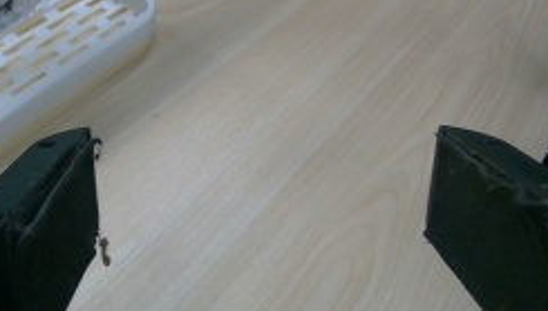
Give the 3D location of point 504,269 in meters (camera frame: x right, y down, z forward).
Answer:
(0.036, 0.018, 0.081)

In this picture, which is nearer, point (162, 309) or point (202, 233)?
point (162, 309)

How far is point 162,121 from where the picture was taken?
0.860 ft

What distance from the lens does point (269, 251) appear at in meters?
0.23

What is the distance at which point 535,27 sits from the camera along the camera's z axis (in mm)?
413

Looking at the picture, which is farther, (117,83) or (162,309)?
(117,83)

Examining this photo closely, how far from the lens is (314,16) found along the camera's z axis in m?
0.35

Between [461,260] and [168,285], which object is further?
[168,285]

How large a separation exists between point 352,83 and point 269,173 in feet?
0.32

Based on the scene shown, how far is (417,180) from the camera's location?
28.2 centimetres

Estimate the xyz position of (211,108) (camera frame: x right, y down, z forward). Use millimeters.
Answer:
(-36, -27, 277)

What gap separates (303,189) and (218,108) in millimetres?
68

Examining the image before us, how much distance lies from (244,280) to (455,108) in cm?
18.9

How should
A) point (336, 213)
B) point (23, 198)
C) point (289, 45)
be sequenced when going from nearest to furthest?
point (23, 198)
point (336, 213)
point (289, 45)

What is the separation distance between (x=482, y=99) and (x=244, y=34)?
166 millimetres

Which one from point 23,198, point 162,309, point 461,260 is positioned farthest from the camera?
point 162,309

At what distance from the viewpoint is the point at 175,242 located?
8.77 inches

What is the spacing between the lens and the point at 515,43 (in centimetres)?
39.1

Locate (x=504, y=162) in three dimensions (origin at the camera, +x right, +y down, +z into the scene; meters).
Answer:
(0.038, 0.001, 0.085)

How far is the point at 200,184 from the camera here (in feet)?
0.80

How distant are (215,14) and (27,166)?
27.4 centimetres

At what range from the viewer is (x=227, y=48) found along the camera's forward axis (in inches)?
12.21

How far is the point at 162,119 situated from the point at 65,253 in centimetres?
19.3
